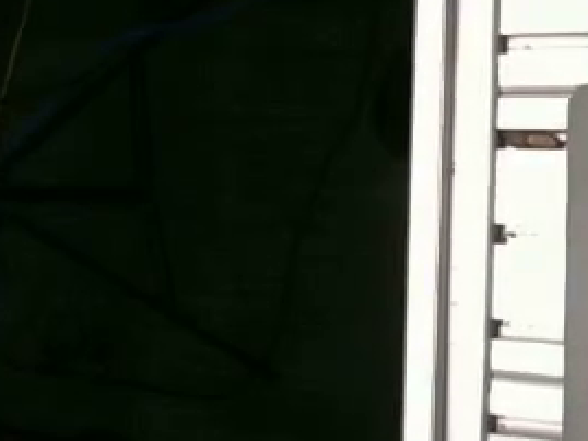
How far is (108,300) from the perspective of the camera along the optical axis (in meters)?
1.300

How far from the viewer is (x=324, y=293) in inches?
45.75

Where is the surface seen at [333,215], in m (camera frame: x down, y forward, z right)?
(-0.008, 1.156, 0.054)

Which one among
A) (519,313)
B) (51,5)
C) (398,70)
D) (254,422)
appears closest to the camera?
(519,313)

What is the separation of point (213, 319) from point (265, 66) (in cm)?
35.9

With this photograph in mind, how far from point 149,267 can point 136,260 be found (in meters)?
0.024

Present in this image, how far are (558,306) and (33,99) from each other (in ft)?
3.757

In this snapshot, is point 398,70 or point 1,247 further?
point 1,247

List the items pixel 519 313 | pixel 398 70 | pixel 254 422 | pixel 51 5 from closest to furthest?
pixel 519 313, pixel 398 70, pixel 254 422, pixel 51 5

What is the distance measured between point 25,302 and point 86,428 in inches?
8.44

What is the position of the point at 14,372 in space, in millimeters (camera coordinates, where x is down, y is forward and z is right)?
(231, 1369, -424)

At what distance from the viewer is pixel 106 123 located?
1.297m

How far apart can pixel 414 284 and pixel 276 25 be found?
34.82 inches

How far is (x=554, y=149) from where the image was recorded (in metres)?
0.338

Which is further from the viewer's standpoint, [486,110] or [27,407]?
[27,407]

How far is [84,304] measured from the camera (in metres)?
1.316

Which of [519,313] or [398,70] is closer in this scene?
[519,313]

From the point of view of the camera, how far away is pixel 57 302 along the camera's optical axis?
52.62 inches

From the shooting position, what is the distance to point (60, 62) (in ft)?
4.361

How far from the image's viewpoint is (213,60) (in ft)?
4.027

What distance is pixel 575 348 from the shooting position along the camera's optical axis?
329mm

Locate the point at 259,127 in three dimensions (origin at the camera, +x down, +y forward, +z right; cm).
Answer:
(-12.8, 120.0, -4.6)

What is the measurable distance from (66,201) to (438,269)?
1.051 meters
